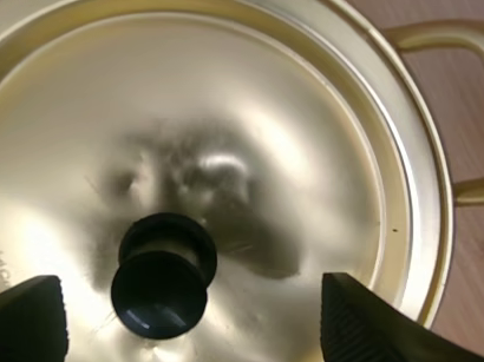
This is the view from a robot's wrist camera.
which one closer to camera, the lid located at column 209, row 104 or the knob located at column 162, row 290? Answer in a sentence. Between the lid located at column 209, row 104 and the knob located at column 162, row 290, the lens is nearest to the knob.
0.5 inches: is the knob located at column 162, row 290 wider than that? Yes
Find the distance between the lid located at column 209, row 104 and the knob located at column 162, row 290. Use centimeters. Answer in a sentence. The knob located at column 162, row 290 lies at a distance from the lid located at column 209, row 104 of about 5.5 centimeters.
